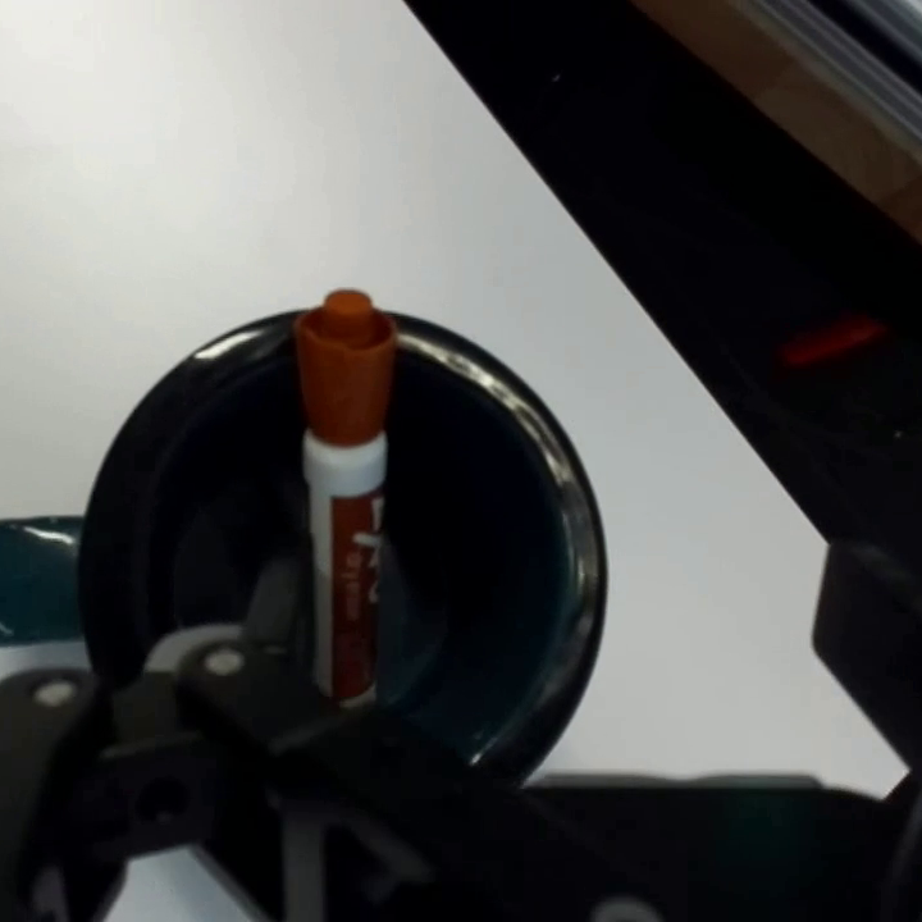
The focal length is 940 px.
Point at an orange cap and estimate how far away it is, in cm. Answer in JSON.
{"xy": [343, 331], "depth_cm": 17.0}
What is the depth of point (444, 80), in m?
0.300
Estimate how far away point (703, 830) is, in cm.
9.0
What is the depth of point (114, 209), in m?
0.271
